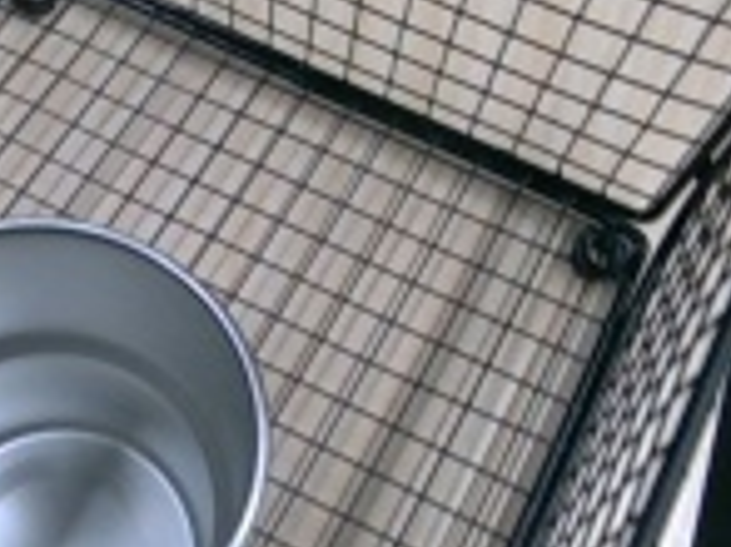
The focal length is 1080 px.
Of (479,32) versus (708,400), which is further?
(479,32)

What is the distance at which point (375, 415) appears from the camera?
10.82 inches

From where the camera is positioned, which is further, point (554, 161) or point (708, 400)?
point (554, 161)

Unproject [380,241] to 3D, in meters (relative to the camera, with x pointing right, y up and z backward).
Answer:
(0.003, 0.009, -0.301)

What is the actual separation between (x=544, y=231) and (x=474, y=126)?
0.040 meters

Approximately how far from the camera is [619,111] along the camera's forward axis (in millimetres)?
307

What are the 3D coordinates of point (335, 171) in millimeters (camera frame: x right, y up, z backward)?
(-10, 28, -310)

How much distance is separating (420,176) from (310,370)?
0.068 m

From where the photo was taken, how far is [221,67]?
32.0cm

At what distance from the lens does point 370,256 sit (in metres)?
0.296

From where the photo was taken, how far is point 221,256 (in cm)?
29.0

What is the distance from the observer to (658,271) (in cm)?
29.1

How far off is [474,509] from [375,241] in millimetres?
76

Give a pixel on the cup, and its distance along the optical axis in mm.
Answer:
(27, 455), 240 mm

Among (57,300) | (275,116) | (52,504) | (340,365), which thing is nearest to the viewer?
(57,300)

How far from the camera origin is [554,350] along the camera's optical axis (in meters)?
0.292

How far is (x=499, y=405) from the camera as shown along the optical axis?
283mm

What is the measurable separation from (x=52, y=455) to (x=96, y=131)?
10.2cm

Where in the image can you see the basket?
(569, 7)
